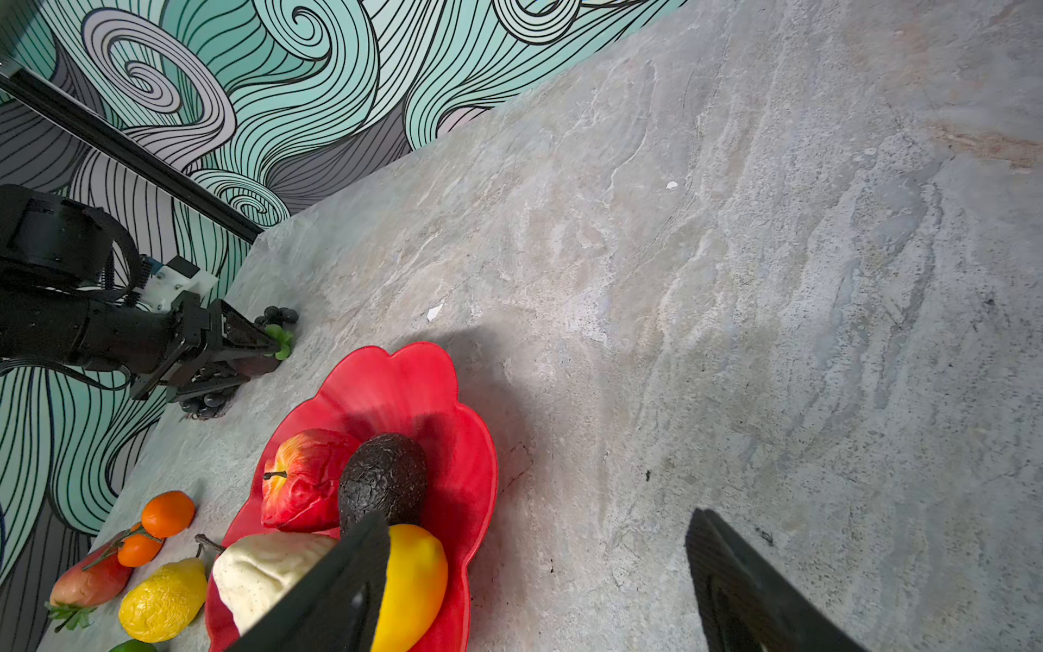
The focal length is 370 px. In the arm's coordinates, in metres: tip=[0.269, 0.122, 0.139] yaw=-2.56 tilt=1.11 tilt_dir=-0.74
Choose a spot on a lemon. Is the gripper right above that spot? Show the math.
Lemon: at (164, 601)
Spot straight below the gripper: (647, 555)
Error right in the image ≈ -0.408 m
Error up in the image ≈ -0.021 m
Image right, in the arm's axes = (cos(yaw), sin(yaw)) = (cos(-2.56), sin(-2.56)) = (-0.836, -0.549)
Image up, in the arm's axes = (-sin(yaw), cos(yaw)) = (0.549, -0.836)
Move = error right × image right + error up × image up = -0.408 × (-0.836, -0.549) + (-0.021) × (0.549, -0.836) = (0.330, 0.242) m
Goal = tip + move = (0.269, 0.122) + (0.330, 0.242) = (0.599, 0.364) m
Distance to move = √(0.330² + 0.242²) = 0.409 m
Lined up (within 0.02 m)? 0.409 ≥ 0.02, so no
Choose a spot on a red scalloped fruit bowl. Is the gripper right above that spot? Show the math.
Red scalloped fruit bowl: at (382, 392)
Spot straight below the gripper: (647, 555)
Error right in the image ≈ -0.197 m
Error up in the image ≈ 0.115 m
Image right, in the arm's axes = (cos(yaw), sin(yaw)) = (cos(-2.56), sin(-2.56)) = (-0.836, -0.549)
Image up, in the arm's axes = (-sin(yaw), cos(yaw)) = (0.549, -0.836)
Move = error right × image right + error up × image up = -0.197 × (-0.836, -0.549) + 0.115 × (0.549, -0.836) = (0.228, 0.012) m
Goal = tip + move = (0.269, 0.122) + (0.228, 0.012) = (0.497, 0.134) m
Distance to move = √(0.228² + 0.012²) = 0.228 m
Lined up (within 0.02 m)? 0.228 ≥ 0.02, so no
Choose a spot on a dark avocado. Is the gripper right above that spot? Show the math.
Dark avocado: at (385, 471)
Spot straight below the gripper: (647, 555)
Error right in the image ≈ -0.149 m
Error up in the image ≈ 0.045 m
Image right, in the arm's axes = (cos(yaw), sin(yaw)) = (cos(-2.56), sin(-2.56)) = (-0.836, -0.549)
Image up, in the arm's axes = (-sin(yaw), cos(yaw)) = (0.549, -0.836)
Move = error right × image right + error up × image up = -0.149 × (-0.836, -0.549) + 0.045 × (0.549, -0.836) = (0.149, 0.044) m
Goal = tip + move = (0.269, 0.122) + (0.149, 0.044) = (0.418, 0.166) m
Distance to move = √(0.149² + 0.044²) = 0.155 m
Lined up (within 0.02 m)? 0.155 ≥ 0.02, so no
